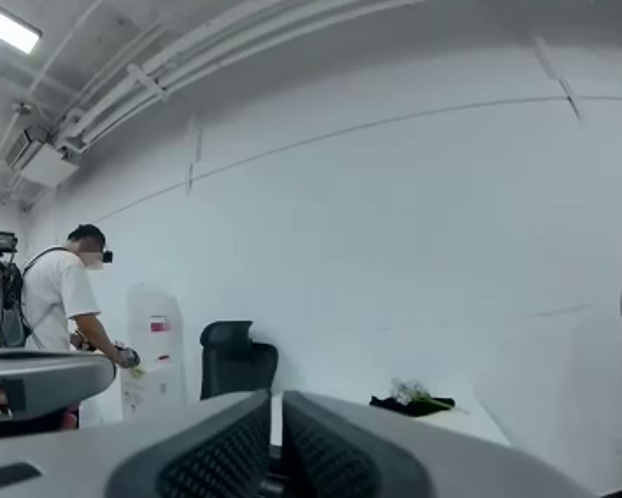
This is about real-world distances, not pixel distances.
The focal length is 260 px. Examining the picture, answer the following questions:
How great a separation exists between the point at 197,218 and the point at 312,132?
0.995 meters

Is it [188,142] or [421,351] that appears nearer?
[421,351]

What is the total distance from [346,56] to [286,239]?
1421 mm

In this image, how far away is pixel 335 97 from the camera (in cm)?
164.0

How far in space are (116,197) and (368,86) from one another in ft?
8.146

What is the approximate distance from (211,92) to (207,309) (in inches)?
74.98

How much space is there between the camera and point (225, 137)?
187.4 centimetres

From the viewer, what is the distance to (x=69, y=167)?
92.48 inches

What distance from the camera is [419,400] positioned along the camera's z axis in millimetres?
961

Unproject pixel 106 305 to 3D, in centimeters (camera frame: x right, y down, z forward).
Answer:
(-187.6, 52.0, 196.9)

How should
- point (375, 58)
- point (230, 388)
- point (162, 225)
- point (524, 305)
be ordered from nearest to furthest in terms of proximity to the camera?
point (524, 305) → point (230, 388) → point (375, 58) → point (162, 225)

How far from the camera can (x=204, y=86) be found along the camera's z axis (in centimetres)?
214.6

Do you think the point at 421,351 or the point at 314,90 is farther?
the point at 314,90

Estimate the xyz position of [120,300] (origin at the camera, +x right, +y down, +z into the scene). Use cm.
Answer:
(-164.4, 44.4, 190.7)

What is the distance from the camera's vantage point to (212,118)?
1.981 meters

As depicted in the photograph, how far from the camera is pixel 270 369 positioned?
4.037 ft

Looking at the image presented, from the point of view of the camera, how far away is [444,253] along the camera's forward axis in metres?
1.233

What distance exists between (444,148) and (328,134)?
0.682 m

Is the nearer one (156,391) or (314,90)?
(156,391)

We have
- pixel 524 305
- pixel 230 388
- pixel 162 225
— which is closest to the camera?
pixel 524 305

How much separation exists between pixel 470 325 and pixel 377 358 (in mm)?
467

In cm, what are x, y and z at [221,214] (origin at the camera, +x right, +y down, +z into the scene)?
(-60.1, -23.5, 170.6)

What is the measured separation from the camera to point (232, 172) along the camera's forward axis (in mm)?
1760
